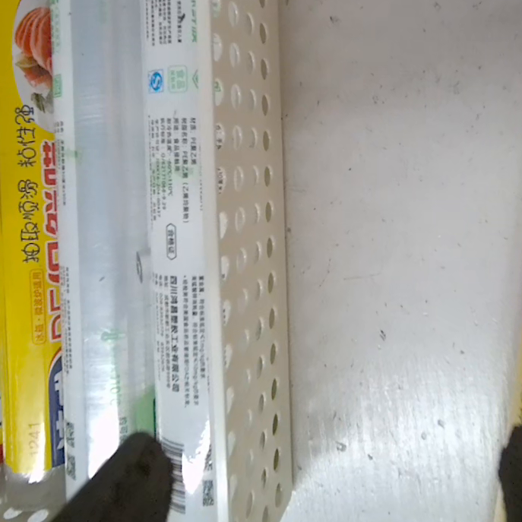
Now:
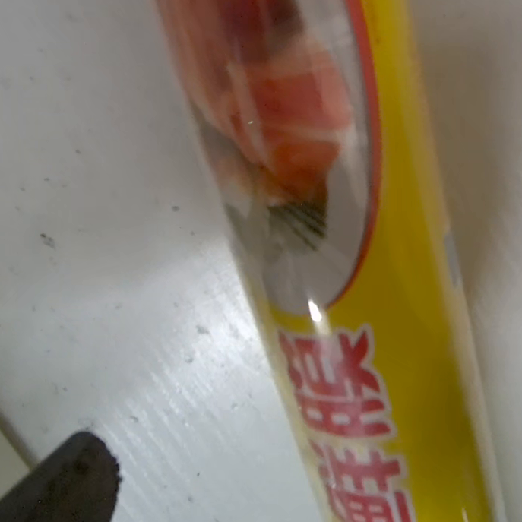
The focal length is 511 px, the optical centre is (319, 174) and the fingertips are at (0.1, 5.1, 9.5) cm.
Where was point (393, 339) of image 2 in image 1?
out of view
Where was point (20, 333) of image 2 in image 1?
[335, 375]
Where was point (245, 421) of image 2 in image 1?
[438, 491]
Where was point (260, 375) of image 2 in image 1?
[461, 467]
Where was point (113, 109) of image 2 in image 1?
[456, 290]
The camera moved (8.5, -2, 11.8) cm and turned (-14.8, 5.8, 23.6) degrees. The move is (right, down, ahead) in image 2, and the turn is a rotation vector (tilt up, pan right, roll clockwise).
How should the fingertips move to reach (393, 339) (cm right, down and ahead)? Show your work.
In image 1: out of view, so can't triangulate
Depth ≈ 8.2 cm
Right of the camera ≈ 1.2 cm
Down from the camera ≈ 2.5 cm
From the fingertips = (right, down, depth) - fingertips = (1.2, 2.5, 8.2) - (0.1, 5.1, 9.5) = (1.1, -2.6, -1.3) cm
Between the fingers? no
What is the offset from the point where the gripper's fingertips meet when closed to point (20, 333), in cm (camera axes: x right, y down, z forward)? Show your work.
In image 1: (335, 375)
Lens distortion: small
Without the rotation = (335, 375) rotated by (14.8, -5.8, -23.6) degrees = (333, 225)
Disparity in x = 333 - 20 = 313 px
Pixels from centre = 333 - 319 = 14 px
Depth = (focal length · move right - pixels from centre · move ahead) / disparity = (511 · 8.5 - 14 · 11.8) / 313 = (4343.5 - 165.2) / 313 = 4178.3 / 313 = 13.3 cm
Right of the camera ≈ -7.8 cm
Down from the camera ≈ 3.9 cm
From the fingertips = (right, down, depth) - fingertips = (-7.8, 3.9, 13.3) - (0.1, 5.1, 9.5) = (-7.9, -1.2, 3.8) cm
Between the fingers? no
